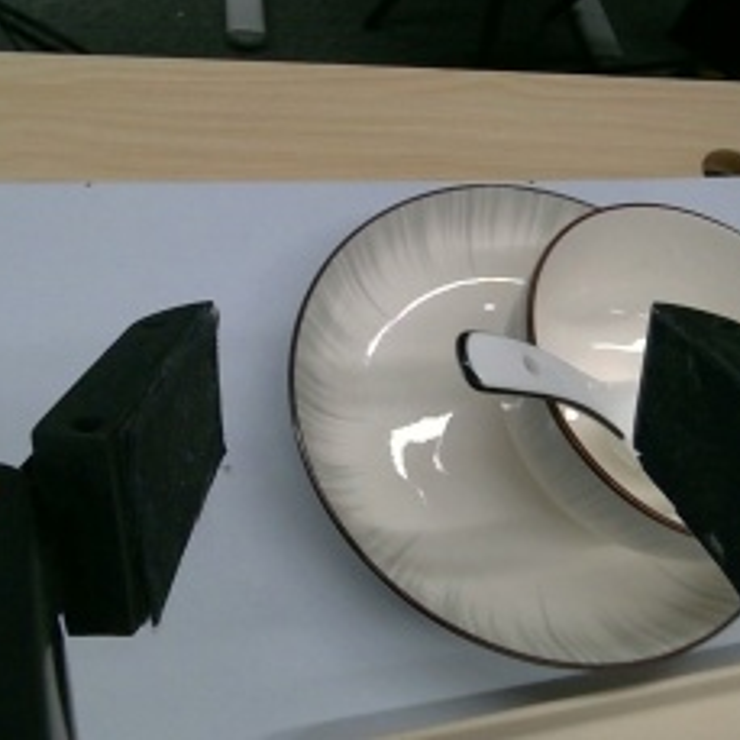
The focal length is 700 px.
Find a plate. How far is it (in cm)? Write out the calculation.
Position in the image: (550, 592)
Endpoints: (398, 208), (571, 664)
Apparent span = sqrt((571 - 398)^2 + (664 - 208)^2) = 488 px
Real span ≈ 16.8 cm
Distance = focal length * real span / apparent span = 700 * 16.8 / 488 = 24.1 cm
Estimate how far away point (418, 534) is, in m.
0.233
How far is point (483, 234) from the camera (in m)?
0.289
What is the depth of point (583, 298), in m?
0.245
